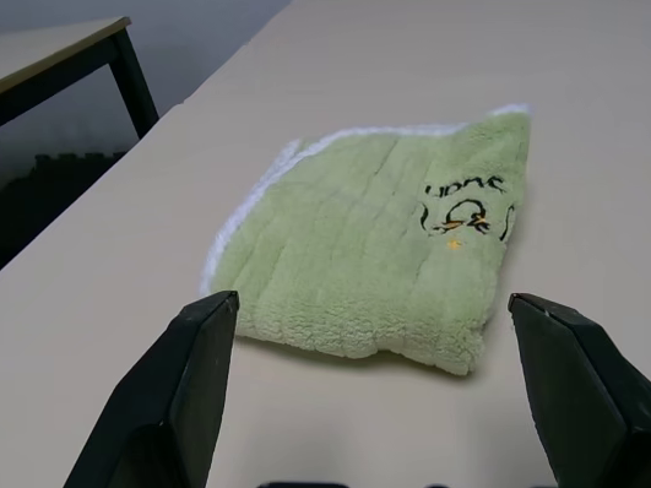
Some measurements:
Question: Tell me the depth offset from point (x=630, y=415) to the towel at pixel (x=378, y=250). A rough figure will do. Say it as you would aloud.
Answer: Fourteen centimetres.

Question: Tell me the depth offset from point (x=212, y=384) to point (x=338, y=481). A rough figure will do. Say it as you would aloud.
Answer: Seven centimetres.

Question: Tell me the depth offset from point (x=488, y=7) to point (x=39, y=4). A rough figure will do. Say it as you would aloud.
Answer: Eighty-eight centimetres.

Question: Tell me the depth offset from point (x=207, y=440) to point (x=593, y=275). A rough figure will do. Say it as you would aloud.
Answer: Thirteen centimetres.

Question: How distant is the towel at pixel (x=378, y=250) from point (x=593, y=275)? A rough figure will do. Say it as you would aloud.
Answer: Ten centimetres.

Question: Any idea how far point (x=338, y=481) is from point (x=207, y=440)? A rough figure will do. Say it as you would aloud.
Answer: Nine centimetres.

